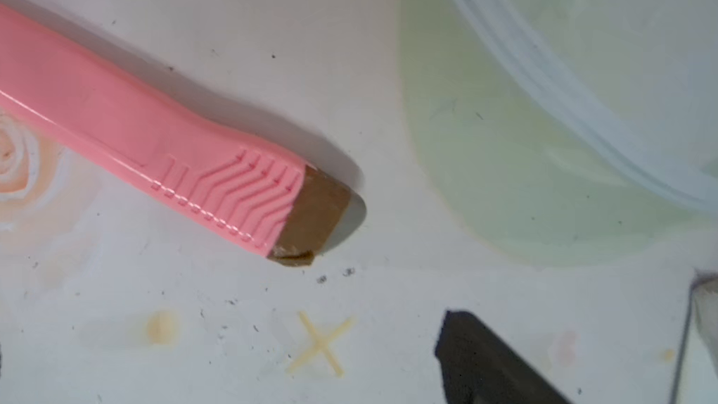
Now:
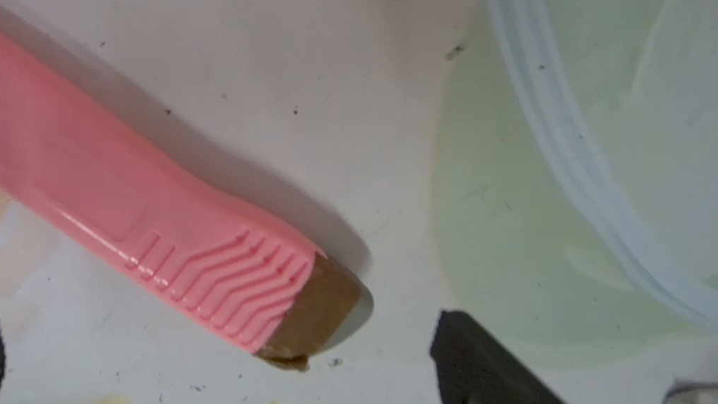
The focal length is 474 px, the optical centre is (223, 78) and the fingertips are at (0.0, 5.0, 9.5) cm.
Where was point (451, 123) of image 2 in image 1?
[409, 49]
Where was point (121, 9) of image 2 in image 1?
out of view
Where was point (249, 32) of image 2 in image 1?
out of view
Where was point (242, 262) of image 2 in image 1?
[244, 176]
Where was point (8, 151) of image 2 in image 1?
[53, 107]
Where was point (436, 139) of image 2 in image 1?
[399, 65]
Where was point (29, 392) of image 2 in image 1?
[95, 312]
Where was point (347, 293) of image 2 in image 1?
[338, 197]
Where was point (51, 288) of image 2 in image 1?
[101, 222]
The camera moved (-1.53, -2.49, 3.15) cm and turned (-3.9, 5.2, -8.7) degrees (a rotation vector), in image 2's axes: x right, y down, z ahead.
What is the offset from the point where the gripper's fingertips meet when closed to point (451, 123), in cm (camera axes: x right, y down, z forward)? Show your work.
Same point in image 1: (409, 49)
Lens distortion: small
Without the rotation = (409, 49) rotated by (3.9, -5.2, 8.7) degrees = (366, 43)
Parallax in x = 366 − 451 = -85 px
Pixels from centre = 366 − 223 = 143 px
Depth = (focal length × move right − pixels from centre × move ahead) / parallax = (474 × (-1.53) − 143 × 3.15) / (-85) = (-725.22 − 450.45) / (-85) = -1175.67 / (-85) = 13.8 cm
Right of the camera = (x − centre x) × depth / focal length = (451 − 223) × 13.8 / 474 = 6.6 cm
Down from the camera = (y − centre y) × depth / focal length = (123 − 78) × 13.8 / 474 = 1.3 cm
Offset = (right, down, depth) − fingertips = (6.6, 1.3, 13.8) − (0.0, 5.0, 9.5) = (6.6, -3.7, 4.3) cm
Between the fingers? no
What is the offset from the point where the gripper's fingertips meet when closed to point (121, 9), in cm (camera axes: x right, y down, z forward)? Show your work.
Same point in image 1: out of view, so can't triangulate
Estimated depth ≈ 11.2 cm
Right of the camera = (x − centre x) × depth / focal length = (121 − 223) × 11.2 / 474 = -2.4 cm
Down from the camera = (y − centre y) × depth / focal length = (9 − 78) × 11.2 / 474 = -1.6 cm
Offset = (right, down, depth) − fingertips = (-2.4, -1.6, 11.2) − (0.0, 5.0, 9.5) = (-2.4, -6.6, 1.7) cm
Between the fingers? no
